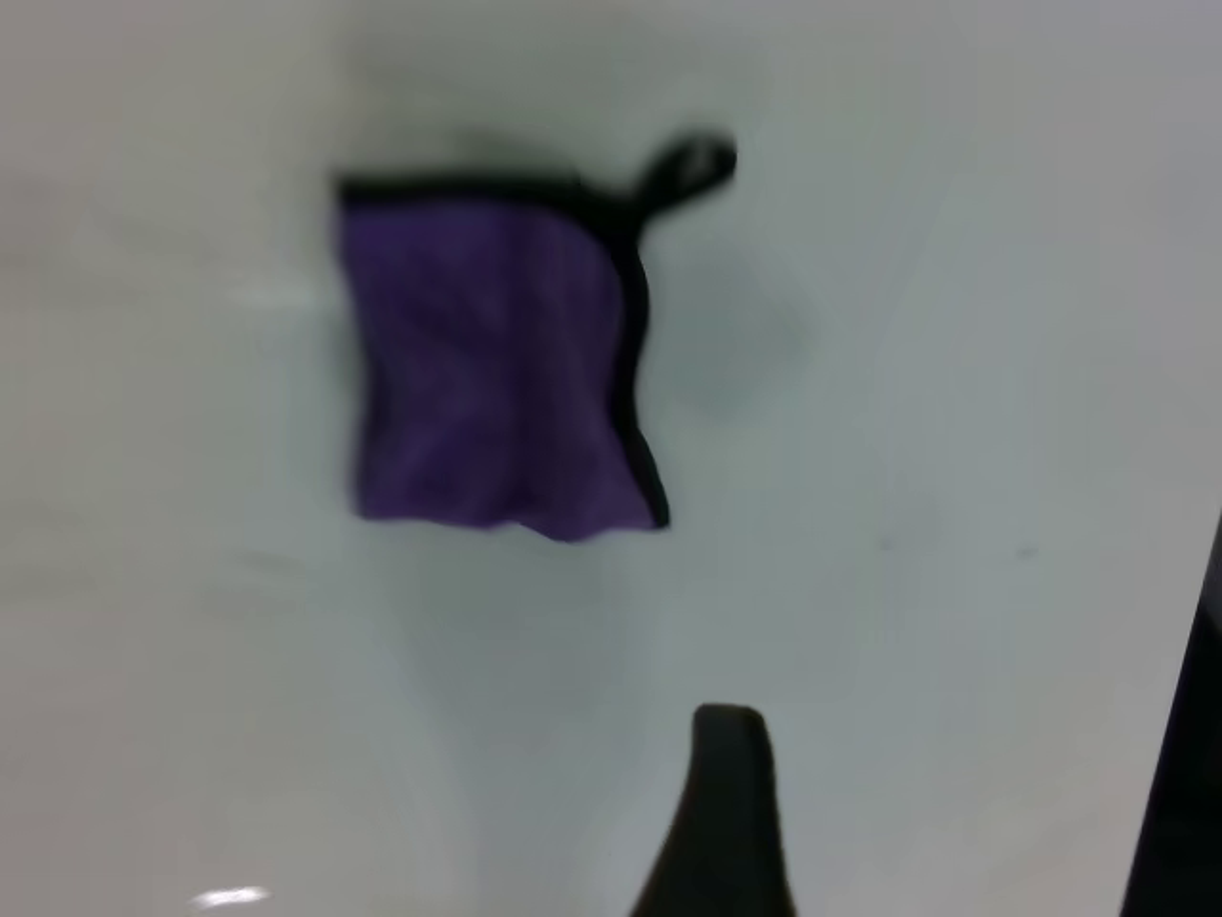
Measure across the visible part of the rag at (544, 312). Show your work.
Actual span: about 12.5 cm
Endpoints: (535, 177), (560, 539)
Span in the image = sqrt((560 - 535)^2 + (539 - 177)^2) = 363 px
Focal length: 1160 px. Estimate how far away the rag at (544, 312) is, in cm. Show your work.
Depth = focal length * actual span / span in the image = 1160 * 12.5 / 363 = 39.9 cm
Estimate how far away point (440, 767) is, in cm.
43.5
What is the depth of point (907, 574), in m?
0.457
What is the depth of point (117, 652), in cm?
40.1
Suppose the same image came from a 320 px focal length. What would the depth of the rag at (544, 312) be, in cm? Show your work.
Depth = focal length * actual span / span in the image = 320 * 12.5 / 363 = 11.0 cm
